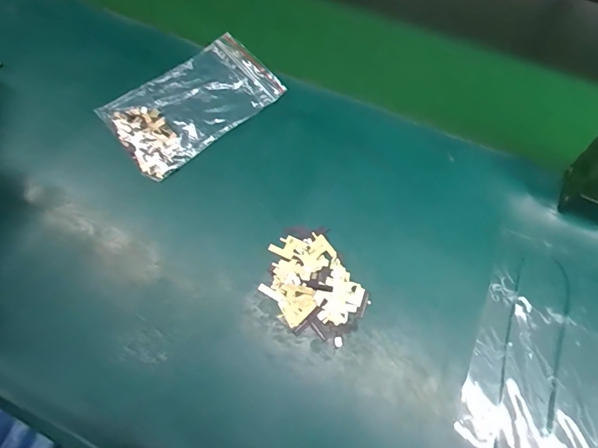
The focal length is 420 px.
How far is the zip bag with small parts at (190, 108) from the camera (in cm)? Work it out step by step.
Endpoints: (123, 147), (254, 56)
Physical span ~ 15.6 cm
Span in the image = sqrt((254 - 123)**2 + (147 - 56)**2) = 160 px
Distance = focal length * physical span / span in the image = 420 * 15.6 / 160 = 41.0 cm
